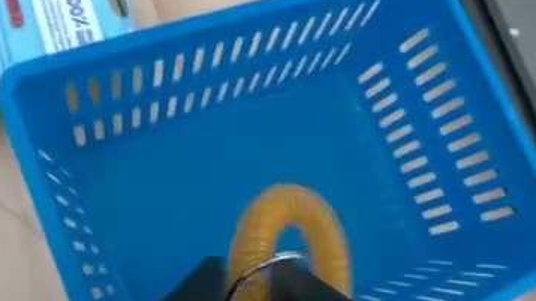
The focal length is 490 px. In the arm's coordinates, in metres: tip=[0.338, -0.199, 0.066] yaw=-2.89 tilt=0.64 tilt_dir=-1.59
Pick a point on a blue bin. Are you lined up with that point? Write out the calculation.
Blue bin: pixel (482, 177)
Where the gripper would land if lowered straight down: (244, 279)
Error right in the picture ≈ 0.098 m
Error up in the picture ≈ 0.041 m
Picture right, in the arm's axes = (cos(yaw), sin(yaw)) = (cos(-2.89), sin(-2.89)) = (-0.969, -0.249)
Picture up, in the arm's axes = (-sin(yaw), cos(yaw)) = (0.249, -0.969)
Move = error right * picture right + error up * picture up = 0.098 * (-0.969, -0.249) + 0.041 * (0.249, -0.969) = (-0.085, -0.064) m
New position = tip + move = (0.338, -0.199) + (-0.085, -0.064) = (0.253, -0.263) m
Distance to move = sqrt((-0.085)^2 + (-0.064)^2) = 0.106 m
Lined up (within 0.02 m)? 0.106 >= 0.02, so no
